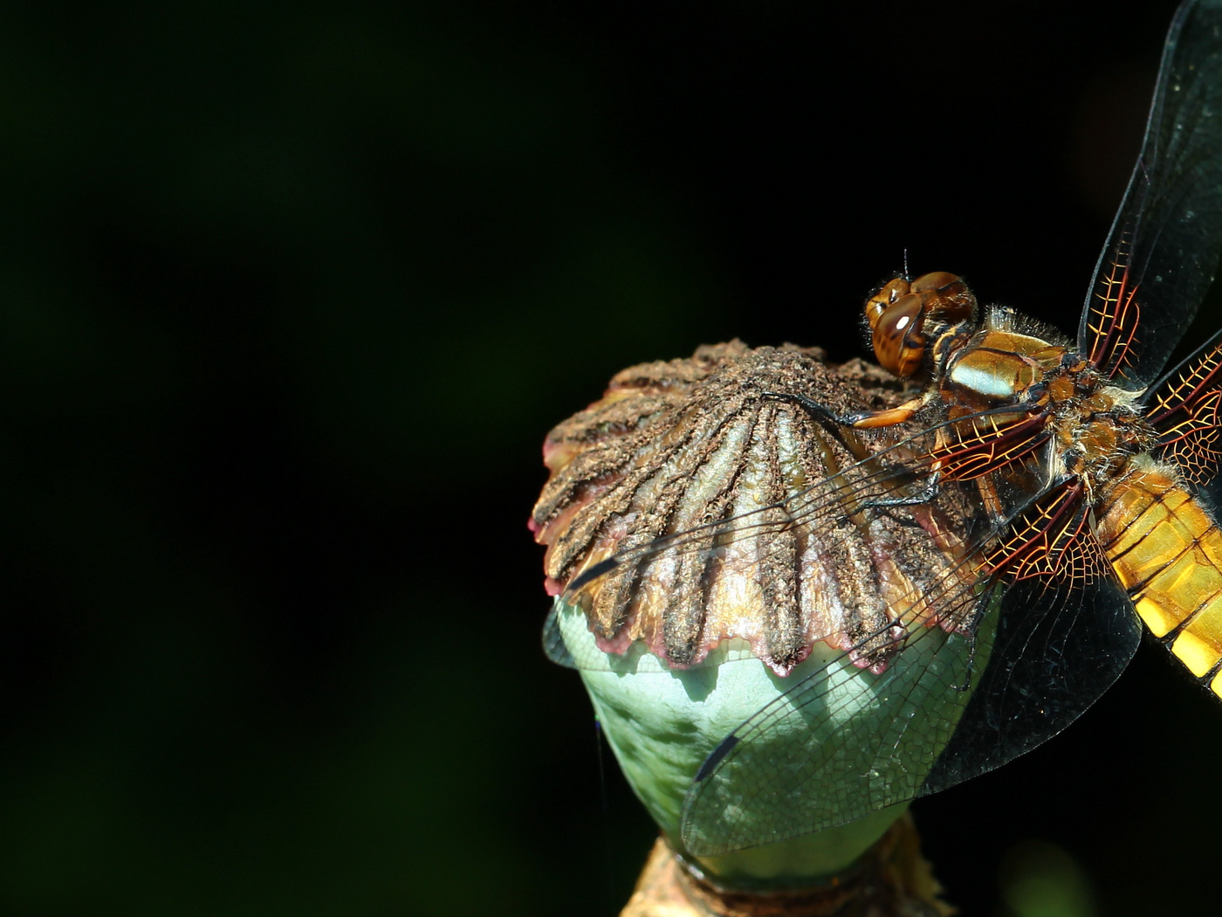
By my estimate, the poppy seed capsule is 8.8 cm from the camera.
The z-distance from the camera to the point at 669,756 is 9.4 cm.
The point at 1200,55 lies at roughly 11.8 cm from the camera.
